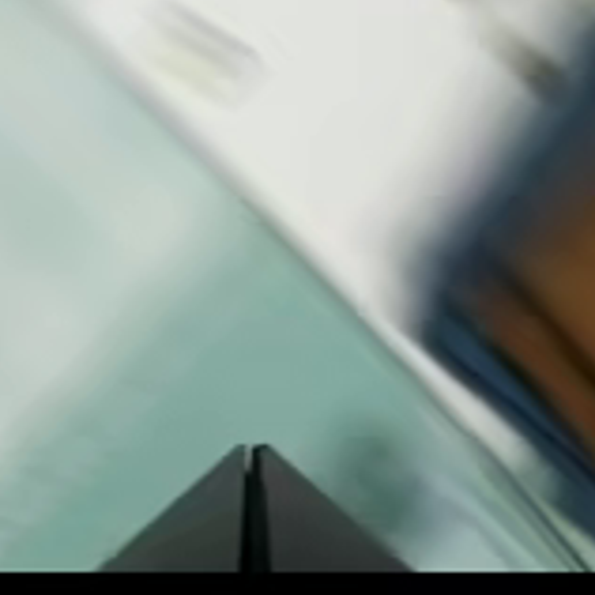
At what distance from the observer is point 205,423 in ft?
1.44

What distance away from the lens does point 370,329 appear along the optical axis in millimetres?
439

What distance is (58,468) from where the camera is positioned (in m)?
0.44

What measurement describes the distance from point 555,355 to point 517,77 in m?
0.14

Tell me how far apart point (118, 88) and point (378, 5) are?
14.4 centimetres

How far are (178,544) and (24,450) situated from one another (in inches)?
13.07

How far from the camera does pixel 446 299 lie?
0.44m

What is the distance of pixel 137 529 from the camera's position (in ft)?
1.42

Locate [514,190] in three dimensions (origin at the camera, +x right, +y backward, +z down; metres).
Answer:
(0.109, -0.443, -0.054)

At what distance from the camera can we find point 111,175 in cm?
45.3

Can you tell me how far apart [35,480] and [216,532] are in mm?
330

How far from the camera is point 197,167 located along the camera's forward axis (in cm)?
45.2

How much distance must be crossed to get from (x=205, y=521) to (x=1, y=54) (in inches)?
15.10

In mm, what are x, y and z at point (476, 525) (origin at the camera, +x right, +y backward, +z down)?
(87, -427, 111)

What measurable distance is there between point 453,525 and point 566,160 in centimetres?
19.0

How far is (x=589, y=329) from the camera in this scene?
0.43 metres

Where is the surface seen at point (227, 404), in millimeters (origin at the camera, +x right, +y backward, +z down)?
(-36, -438, 55)

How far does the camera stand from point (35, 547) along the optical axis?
1.452 ft
